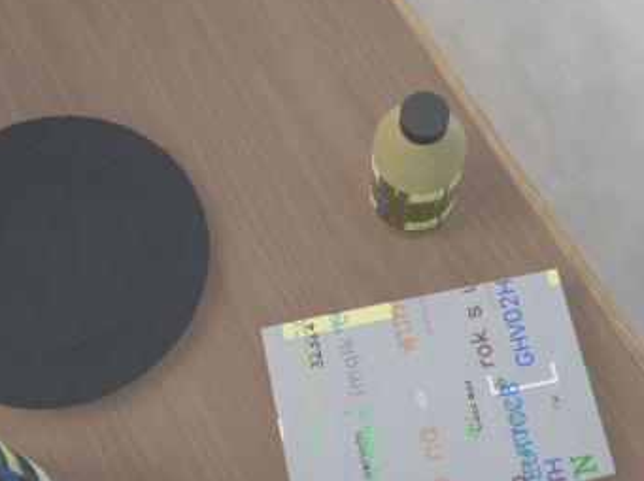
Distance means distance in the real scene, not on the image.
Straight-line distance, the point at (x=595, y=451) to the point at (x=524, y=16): 94 centimetres.
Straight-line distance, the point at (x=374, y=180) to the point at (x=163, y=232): 16 centimetres.
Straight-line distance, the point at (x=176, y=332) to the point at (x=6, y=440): 13 centimetres.
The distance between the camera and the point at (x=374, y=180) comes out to 76 centimetres.
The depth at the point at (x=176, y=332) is 77 centimetres.
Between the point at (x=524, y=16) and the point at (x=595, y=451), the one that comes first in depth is the point at (x=595, y=451).
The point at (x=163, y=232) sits 80 centimetres from the camera.
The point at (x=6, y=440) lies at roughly 77 centimetres from the camera.
